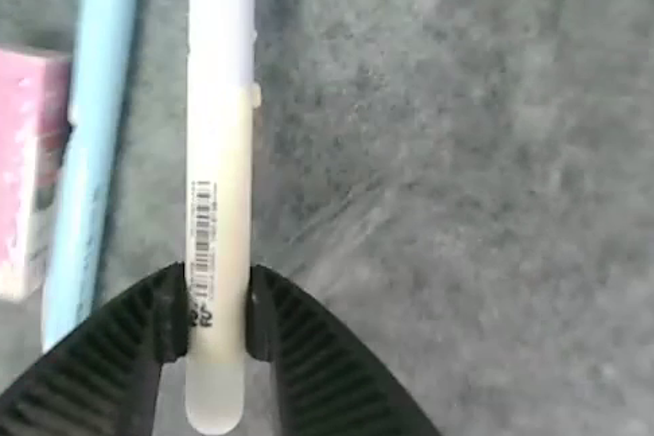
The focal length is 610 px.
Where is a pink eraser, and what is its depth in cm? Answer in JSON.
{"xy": [19, 84], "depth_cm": 14.0}
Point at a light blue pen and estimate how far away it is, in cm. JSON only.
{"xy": [92, 180], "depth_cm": 15.2}
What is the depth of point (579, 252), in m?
0.186
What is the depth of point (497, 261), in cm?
18.4
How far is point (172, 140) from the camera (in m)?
0.164
